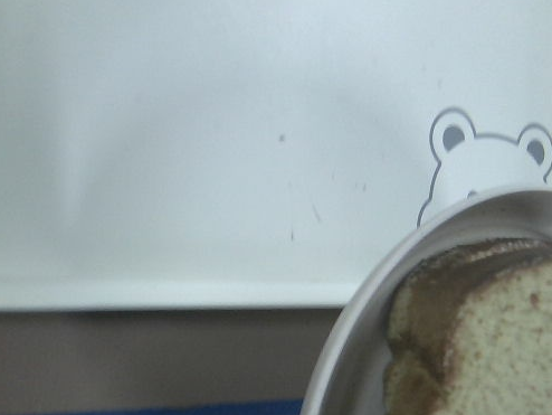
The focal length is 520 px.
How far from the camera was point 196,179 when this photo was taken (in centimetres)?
24.1

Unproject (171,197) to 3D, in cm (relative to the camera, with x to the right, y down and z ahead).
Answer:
(-4.8, -0.5, 23.6)

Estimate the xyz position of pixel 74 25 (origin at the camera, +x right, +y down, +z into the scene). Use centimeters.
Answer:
(-8.6, -7.7, 22.2)

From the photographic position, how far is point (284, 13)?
26.3 cm

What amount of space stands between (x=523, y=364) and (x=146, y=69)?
0.613 ft

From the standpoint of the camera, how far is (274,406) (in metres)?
0.259

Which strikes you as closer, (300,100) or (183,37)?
(183,37)

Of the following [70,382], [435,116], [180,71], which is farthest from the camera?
[435,116]

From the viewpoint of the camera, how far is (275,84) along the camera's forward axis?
0.852 ft

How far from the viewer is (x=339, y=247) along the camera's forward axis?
27.3 cm

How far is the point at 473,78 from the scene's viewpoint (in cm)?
31.7

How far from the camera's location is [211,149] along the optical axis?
9.65 inches

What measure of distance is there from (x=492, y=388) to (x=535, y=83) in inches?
10.28

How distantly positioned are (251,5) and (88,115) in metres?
0.096

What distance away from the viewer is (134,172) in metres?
0.230

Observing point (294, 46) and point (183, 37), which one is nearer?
point (183, 37)

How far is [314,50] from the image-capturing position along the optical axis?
270 mm

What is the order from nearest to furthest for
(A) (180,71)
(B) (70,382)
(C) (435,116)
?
1. (B) (70,382)
2. (A) (180,71)
3. (C) (435,116)

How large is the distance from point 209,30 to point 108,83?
0.178 ft

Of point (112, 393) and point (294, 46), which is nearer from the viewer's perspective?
point (112, 393)

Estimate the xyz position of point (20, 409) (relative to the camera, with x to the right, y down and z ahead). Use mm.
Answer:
(-107, 85, 210)

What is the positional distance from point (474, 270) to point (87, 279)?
0.151 metres

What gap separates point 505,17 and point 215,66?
0.196 m
